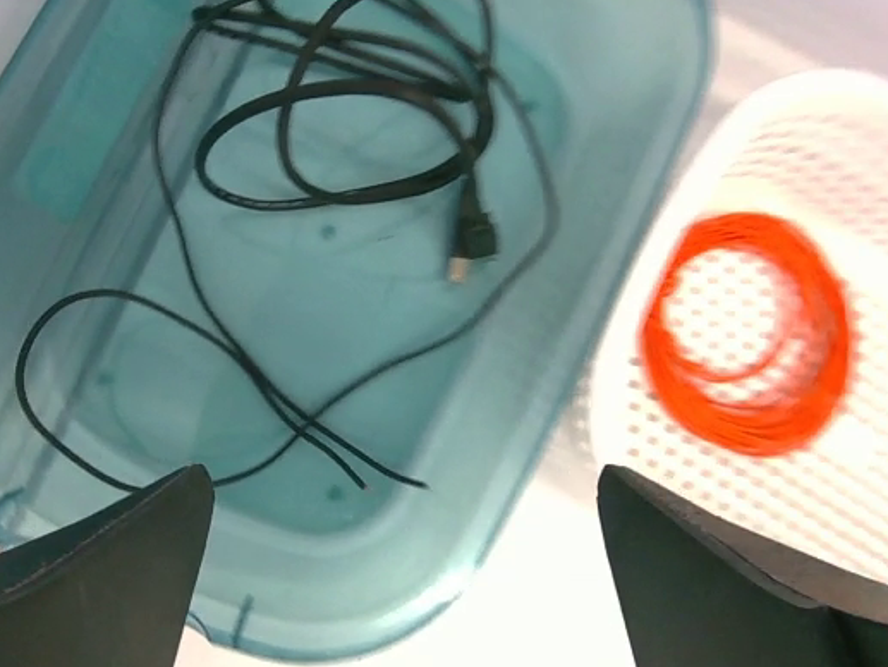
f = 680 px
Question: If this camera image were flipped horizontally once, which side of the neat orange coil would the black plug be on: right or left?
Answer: Right

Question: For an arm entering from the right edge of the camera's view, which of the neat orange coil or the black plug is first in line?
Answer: The neat orange coil

